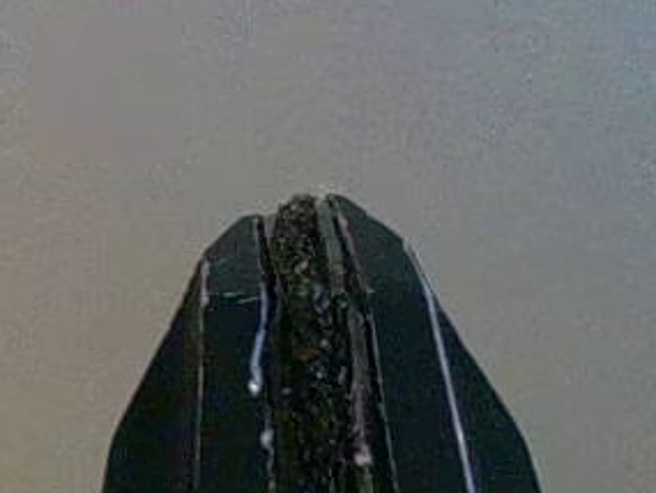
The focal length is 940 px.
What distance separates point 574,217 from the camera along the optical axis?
0.32 m

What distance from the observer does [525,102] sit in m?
0.30

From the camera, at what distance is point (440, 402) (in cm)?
7.7

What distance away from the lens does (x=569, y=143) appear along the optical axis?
305 mm

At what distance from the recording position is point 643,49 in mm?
278

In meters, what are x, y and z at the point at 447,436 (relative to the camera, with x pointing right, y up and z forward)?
(0.009, -0.014, 0.074)

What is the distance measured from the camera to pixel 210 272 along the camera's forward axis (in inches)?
3.51

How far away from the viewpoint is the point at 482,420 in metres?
0.08

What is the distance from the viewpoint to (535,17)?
0.904ft

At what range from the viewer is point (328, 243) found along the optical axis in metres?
0.09

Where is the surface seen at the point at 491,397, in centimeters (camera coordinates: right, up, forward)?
(1.3, -1.2, 8.1)

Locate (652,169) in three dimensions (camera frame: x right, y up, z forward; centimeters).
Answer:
(9.9, 2.4, 30.7)
